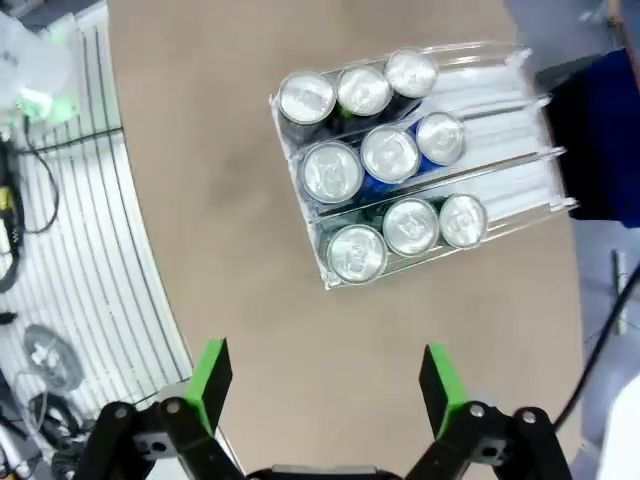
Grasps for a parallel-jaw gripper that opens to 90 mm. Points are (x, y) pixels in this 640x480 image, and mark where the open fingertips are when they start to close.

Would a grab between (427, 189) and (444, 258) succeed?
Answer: Yes

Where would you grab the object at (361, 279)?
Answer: [[407, 262], [420, 194]]

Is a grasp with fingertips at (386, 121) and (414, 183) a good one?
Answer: Yes

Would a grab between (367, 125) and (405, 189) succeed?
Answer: Yes

